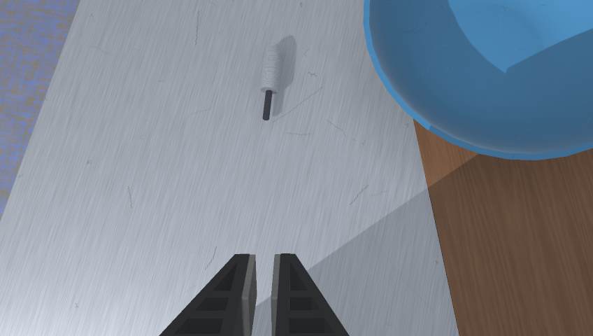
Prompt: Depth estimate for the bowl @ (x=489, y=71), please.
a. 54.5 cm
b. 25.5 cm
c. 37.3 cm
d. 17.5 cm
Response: b. 25.5 cm

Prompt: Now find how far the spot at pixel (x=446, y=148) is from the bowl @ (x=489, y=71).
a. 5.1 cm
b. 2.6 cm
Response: a. 5.1 cm

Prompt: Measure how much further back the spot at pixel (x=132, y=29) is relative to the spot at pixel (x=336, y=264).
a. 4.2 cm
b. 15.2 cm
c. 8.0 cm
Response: a. 4.2 cm

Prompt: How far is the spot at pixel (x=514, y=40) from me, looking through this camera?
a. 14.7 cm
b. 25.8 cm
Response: b. 25.8 cm

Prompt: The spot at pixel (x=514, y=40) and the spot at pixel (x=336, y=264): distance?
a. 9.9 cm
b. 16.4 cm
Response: b. 16.4 cm

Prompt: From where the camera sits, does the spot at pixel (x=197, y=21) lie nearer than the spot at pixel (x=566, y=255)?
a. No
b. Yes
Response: a. No

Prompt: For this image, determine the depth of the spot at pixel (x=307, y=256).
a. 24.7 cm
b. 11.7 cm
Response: a. 24.7 cm

